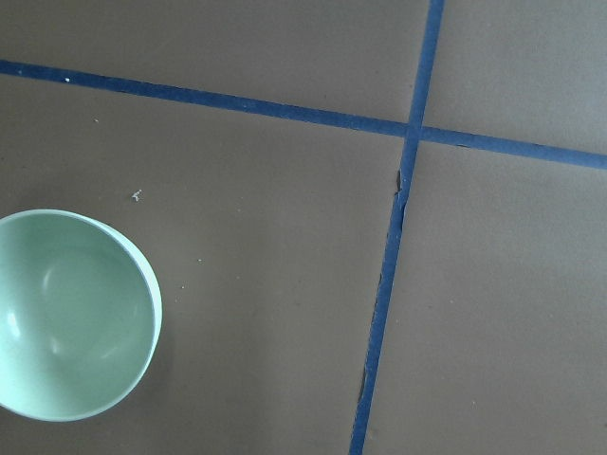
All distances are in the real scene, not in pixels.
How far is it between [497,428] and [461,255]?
0.443 feet

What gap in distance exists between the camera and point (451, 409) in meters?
0.327

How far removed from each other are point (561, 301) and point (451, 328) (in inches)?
3.21

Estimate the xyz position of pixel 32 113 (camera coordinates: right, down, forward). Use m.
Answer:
(-0.194, -0.081, 0.312)

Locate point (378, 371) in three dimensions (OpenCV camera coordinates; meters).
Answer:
(0.055, 0.108, 0.325)

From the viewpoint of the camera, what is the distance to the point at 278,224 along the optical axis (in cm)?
31.7

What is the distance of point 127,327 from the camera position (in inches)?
12.22

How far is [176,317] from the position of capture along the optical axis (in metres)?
0.324

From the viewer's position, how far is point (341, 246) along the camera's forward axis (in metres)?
0.317

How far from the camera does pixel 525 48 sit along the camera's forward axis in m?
0.302

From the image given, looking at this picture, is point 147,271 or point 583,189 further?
point 583,189

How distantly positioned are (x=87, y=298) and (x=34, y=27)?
19.4cm

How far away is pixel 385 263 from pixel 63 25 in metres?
0.284

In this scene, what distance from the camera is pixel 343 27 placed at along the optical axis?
11.93 inches

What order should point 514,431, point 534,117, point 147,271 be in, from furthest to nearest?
point 514,431 > point 534,117 > point 147,271

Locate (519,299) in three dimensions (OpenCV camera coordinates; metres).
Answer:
(0.156, 0.053, 0.318)

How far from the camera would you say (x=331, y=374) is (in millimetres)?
326

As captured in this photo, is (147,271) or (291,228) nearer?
(147,271)

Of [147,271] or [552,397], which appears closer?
[147,271]

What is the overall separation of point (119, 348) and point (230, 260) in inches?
3.90

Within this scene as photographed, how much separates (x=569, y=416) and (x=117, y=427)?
340mm

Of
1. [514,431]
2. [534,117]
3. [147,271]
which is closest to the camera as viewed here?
[147,271]

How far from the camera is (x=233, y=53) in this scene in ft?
1.004
